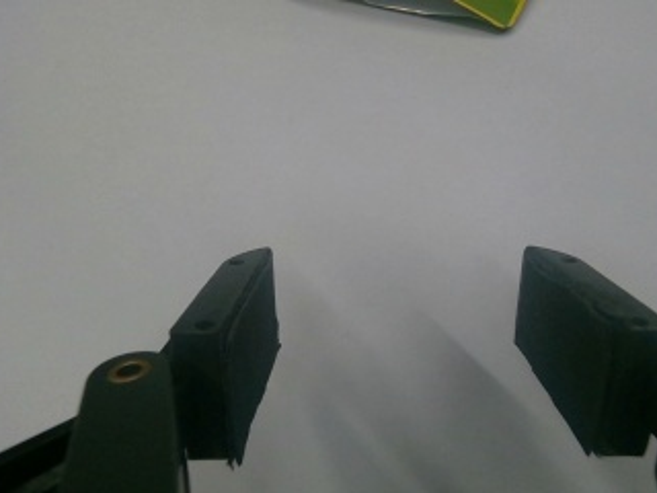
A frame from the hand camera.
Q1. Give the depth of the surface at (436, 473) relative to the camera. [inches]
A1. ~4.1 in

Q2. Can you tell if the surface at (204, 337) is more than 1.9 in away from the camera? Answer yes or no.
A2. Yes

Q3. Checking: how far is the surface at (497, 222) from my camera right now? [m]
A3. ~0.142 m

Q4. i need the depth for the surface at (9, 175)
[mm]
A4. ~174 mm

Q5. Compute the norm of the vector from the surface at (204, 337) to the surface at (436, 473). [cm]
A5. ~6.9 cm

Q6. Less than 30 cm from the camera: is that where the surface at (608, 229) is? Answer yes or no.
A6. Yes

